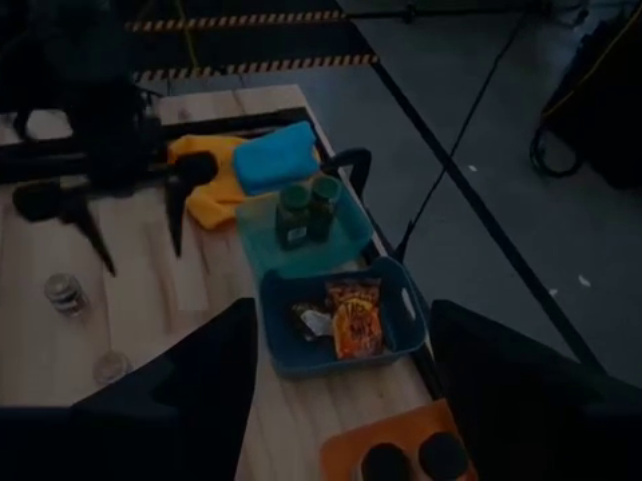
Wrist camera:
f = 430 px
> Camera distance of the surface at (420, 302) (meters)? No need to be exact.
About 0.6 metres.
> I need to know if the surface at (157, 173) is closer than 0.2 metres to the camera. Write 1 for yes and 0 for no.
0
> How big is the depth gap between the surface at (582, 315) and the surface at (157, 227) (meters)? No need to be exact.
About 1.1 metres.
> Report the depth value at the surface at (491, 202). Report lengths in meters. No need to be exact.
About 2.1 metres.
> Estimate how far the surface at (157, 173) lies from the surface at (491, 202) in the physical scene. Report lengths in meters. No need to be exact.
About 1.9 metres.
